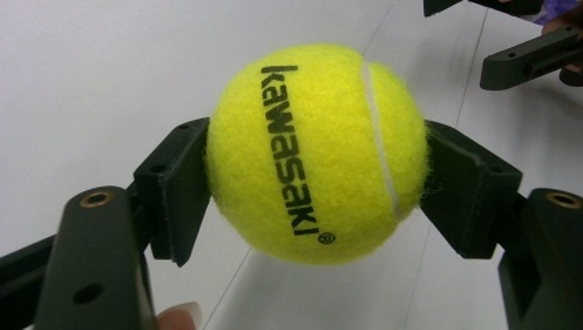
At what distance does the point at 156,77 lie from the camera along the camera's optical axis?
0.22m

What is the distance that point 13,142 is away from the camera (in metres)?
0.18

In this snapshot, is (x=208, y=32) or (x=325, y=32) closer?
(x=208, y=32)

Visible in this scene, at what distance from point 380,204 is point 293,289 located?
100mm

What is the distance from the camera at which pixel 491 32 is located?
1.030ft

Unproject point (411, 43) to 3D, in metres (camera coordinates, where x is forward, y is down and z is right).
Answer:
(0.285, -0.117, 0.116)

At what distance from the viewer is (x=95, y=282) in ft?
0.17

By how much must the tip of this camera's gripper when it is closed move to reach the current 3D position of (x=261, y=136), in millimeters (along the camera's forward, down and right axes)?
(-30, -3, -12)

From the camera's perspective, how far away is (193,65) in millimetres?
232

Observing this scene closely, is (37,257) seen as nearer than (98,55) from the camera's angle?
Yes

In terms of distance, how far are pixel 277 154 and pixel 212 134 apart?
24mm

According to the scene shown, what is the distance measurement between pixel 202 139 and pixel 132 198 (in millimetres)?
29

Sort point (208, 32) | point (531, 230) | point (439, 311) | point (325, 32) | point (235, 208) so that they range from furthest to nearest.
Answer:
point (325, 32) → point (208, 32) → point (439, 311) → point (235, 208) → point (531, 230)

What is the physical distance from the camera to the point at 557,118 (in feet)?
0.84

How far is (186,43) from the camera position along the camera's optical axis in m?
0.24

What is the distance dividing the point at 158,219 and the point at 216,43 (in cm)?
20.7

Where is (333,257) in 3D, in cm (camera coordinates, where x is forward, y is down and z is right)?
(8.7, 2.7, 1.2)

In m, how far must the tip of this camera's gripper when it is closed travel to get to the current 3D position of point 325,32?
0.21

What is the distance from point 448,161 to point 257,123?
5.7 centimetres

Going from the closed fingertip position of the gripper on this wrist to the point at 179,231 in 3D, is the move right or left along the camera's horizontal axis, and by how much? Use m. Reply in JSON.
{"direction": "left", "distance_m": 0.035}

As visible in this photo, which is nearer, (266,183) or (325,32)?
(266,183)

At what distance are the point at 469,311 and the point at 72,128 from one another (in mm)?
263

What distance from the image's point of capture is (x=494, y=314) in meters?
0.17

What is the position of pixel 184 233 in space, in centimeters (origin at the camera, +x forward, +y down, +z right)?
(8.4, 1.9, -3.0)

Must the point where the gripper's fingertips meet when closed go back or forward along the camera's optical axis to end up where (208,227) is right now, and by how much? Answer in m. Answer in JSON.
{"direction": "forward", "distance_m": 0.062}

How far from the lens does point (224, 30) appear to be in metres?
0.26

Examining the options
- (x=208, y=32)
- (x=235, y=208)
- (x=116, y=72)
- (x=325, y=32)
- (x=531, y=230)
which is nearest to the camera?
(x=531, y=230)
